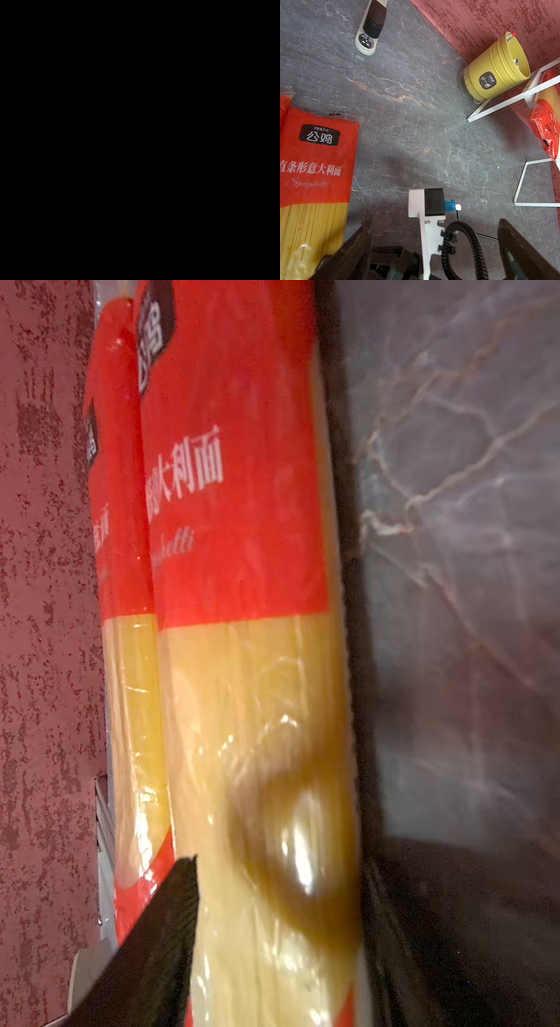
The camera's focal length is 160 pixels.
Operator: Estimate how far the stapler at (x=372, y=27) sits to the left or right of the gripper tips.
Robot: Left by 3.9 in.
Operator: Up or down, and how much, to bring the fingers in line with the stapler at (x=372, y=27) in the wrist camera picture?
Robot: Up by 5.0 in.
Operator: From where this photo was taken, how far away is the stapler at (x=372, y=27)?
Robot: 10.2 in.
